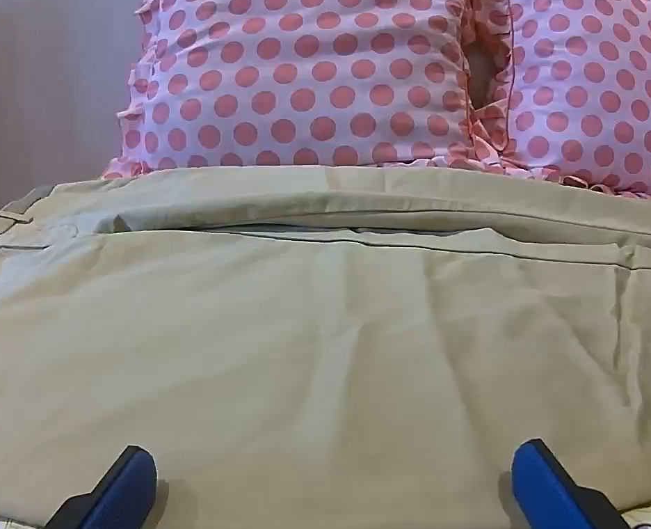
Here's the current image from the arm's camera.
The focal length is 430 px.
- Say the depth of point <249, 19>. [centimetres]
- Point <249, 19> sits 46.5 centimetres from the camera.
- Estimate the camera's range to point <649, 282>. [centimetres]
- The camera is separated from point <649, 282> by 21.8 centimetres.
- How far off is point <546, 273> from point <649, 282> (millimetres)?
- The distance separating point <649, 282> and point <546, 273> is roughly 80 millimetres.
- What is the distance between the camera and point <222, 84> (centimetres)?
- Measured from the camera, point <222, 84> is 47.1 centimetres away.
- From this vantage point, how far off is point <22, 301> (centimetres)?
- Relative to the camera, point <22, 301> sits at a depth of 19.9 centimetres.
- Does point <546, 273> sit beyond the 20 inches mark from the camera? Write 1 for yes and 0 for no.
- 0
